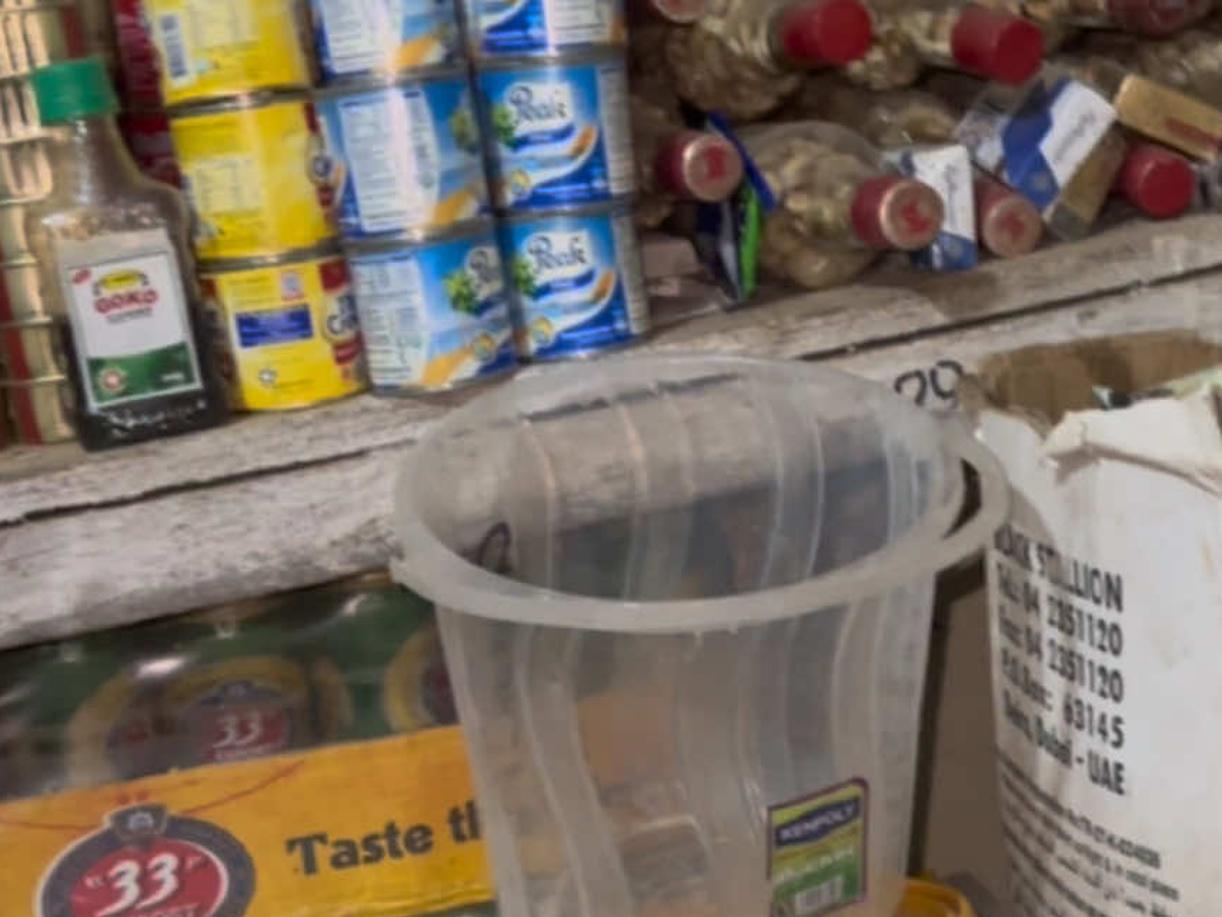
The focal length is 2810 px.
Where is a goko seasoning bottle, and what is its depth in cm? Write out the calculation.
Pixel: (114, 273)
Opposite edges: (66, 69), (153, 433)
Size in pixels = √((153 − 66)² + (433 − 69)²) = 374 px
True size ≈ 15.8 cm
Distance from the camera = focal length × true size ÷ size in pixels = 2810 × 15.8 ÷ 374 = 118.7 cm
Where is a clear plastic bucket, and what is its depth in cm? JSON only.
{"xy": [690, 662], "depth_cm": 109.1}
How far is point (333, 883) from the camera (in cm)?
124.2
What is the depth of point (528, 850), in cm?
111.4
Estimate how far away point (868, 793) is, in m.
1.109
